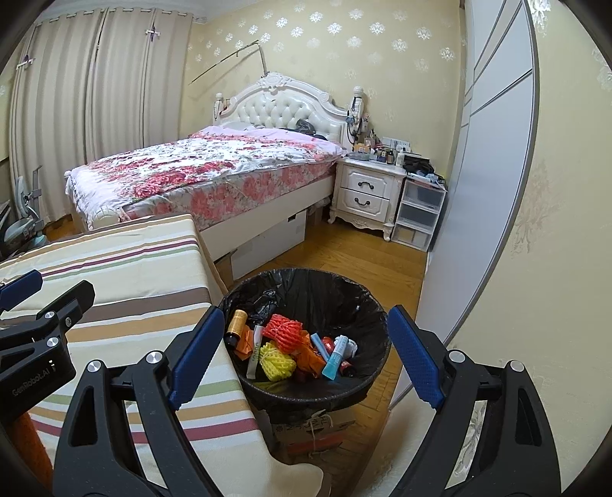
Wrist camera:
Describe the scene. This is a bedroom with a large white bed, a nightstand and patterned cream wallpaper. In front, a container lined with a black bag holds a mix of colourful items, next to a surface covered with striped cloth. Black and blue gripper fingers show at the lower edges of the view.
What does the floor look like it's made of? Wood or wood-look boards
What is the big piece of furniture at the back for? Sleeping on
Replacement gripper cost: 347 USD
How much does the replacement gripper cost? The replacement gripper costs 347 USD.
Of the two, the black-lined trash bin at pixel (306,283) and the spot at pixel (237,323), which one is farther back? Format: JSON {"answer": "black-lined trash bin"}
